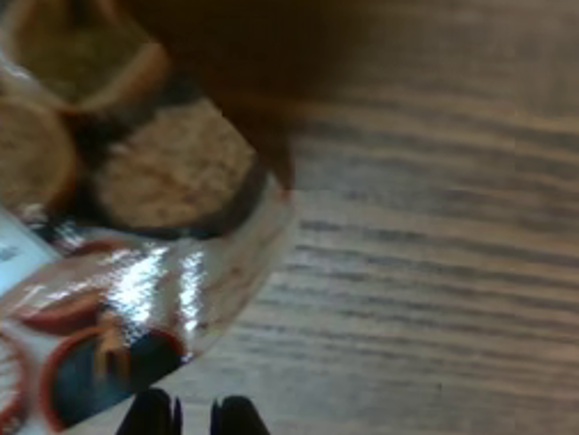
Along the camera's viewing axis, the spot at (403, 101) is 10 cm out.
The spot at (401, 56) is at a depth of 10 cm.
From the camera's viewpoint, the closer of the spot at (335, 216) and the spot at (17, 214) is the spot at (17, 214).
